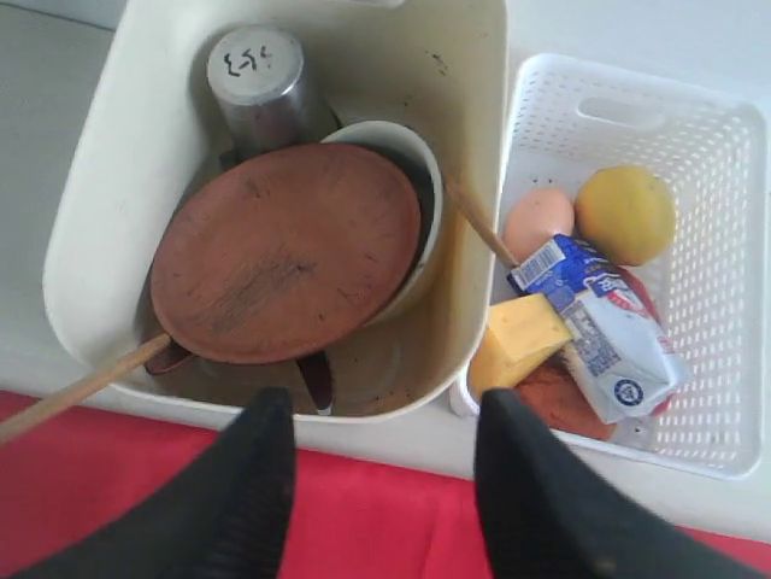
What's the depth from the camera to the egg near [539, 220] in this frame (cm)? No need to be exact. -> 36
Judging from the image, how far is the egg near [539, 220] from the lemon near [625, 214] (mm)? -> 49
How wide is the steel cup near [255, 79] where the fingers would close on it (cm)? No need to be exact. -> 5
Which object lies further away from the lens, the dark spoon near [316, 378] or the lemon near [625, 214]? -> lemon
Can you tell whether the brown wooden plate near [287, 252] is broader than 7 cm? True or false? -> true
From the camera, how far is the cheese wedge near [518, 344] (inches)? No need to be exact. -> 12
